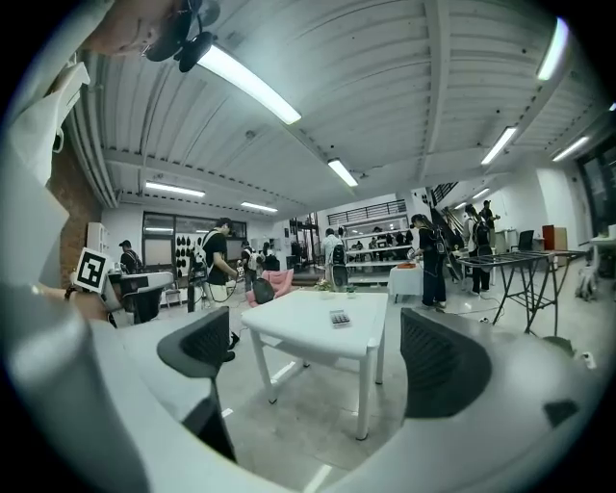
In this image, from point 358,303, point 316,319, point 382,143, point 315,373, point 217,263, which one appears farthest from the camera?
point 382,143

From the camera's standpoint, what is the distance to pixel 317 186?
385.5 cm

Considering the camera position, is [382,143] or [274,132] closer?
[274,132]

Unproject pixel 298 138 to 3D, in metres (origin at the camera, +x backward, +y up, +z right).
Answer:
(-1.736, 1.403, -0.174)

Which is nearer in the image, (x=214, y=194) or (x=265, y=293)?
(x=265, y=293)

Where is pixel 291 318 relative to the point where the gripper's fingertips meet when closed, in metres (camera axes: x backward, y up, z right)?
(-0.629, -0.369, -0.105)

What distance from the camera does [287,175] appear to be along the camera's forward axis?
3.151 metres

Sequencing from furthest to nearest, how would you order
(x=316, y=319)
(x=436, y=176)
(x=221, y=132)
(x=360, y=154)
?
(x=436, y=176) > (x=360, y=154) > (x=221, y=132) > (x=316, y=319)

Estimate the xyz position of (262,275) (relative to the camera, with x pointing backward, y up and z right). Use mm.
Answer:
(-2601, -652, -923)

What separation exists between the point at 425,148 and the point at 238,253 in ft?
20.402

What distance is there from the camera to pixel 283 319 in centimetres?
72.6

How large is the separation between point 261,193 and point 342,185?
224.8 cm

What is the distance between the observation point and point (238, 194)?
3703 mm

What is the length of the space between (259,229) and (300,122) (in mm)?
4530

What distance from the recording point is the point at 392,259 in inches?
161.98

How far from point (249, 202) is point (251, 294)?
2.604 metres

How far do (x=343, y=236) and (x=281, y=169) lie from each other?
256.5cm

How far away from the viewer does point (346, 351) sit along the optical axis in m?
0.440

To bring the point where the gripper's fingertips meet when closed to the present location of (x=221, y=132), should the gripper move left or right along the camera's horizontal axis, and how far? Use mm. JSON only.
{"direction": "left", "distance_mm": 1281}

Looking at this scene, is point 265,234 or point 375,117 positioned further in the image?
point 265,234

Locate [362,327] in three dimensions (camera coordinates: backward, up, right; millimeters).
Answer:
(-553, -374, 218)

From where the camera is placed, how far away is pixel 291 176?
3214 mm

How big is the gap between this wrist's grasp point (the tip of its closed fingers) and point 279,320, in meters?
0.736

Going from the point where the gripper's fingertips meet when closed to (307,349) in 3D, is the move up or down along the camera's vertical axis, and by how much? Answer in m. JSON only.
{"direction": "down", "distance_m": 0.403}

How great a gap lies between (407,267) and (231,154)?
376.6cm

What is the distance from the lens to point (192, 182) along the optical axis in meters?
2.618

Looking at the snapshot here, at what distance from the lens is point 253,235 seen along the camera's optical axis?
5.485 m
